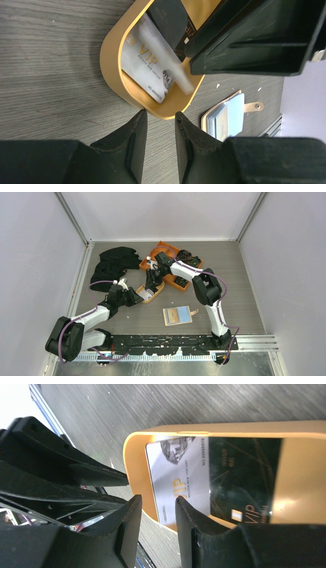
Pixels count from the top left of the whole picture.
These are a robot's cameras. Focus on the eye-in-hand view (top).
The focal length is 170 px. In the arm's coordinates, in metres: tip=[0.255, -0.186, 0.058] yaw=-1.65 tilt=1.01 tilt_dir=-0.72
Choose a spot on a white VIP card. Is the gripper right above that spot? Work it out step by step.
White VIP card: pixel (148, 65)
Where the gripper would land: (159, 112)
Offset right in the picture ~ 0.011 m, ignoring height (the point only appears left of the landing spot because of the viewpoint)
Offset up in the picture ~ 0.043 m
Picture right, in the arm's axes = (cos(yaw), sin(yaw)) = (cos(-1.65), sin(-1.65)) = (-0.079, -0.997)
Picture up, in the arm's axes = (-sin(yaw), cos(yaw)) = (0.997, -0.079)
Move = offset right * picture right + offset up * picture up = 0.011 * (-0.079, -0.997) + 0.043 * (0.997, -0.079) = (0.042, -0.014) m
New position = tip + move = (0.255, -0.186) + (0.042, -0.014) = (0.297, -0.200) m
Length of the move = sqrt(0.042**2 + (-0.014)**2) = 0.044 m
Lined up (within 0.02 m)? 0.044 >= 0.02, so no
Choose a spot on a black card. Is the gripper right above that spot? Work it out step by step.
Black card: pixel (169, 19)
Where the gripper would land: (159, 112)
Offset right in the picture ~ 0.043 m
Offset up in the picture ~ 0.096 m
Picture right, in the arm's axes = (cos(yaw), sin(yaw)) = (cos(-1.65), sin(-1.65)) = (-0.079, -0.997)
Picture up, in the arm's axes = (-sin(yaw), cos(yaw)) = (0.997, -0.079)
Move = offset right * picture right + offset up * picture up = 0.043 * (-0.079, -0.997) + 0.096 * (0.997, -0.079) = (0.092, -0.050) m
New position = tip + move = (0.255, -0.186) + (0.092, -0.050) = (0.347, -0.236) m
Length of the move = sqrt(0.092**2 + (-0.050)**2) = 0.105 m
Lined up (within 0.02 m)? 0.105 >= 0.02, so no
